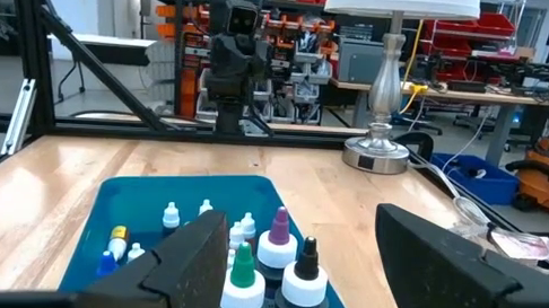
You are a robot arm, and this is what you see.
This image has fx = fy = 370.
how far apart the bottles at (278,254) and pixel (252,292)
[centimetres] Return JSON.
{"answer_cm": 3.8}
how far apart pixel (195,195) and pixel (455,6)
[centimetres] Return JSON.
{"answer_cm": 45.9}
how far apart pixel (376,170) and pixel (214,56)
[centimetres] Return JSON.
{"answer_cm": 35.5}
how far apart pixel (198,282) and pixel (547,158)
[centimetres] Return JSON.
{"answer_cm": 300.5}
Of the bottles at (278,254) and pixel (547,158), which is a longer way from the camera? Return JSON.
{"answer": "pixel (547,158)"}
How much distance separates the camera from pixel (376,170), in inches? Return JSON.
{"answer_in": 26.8}
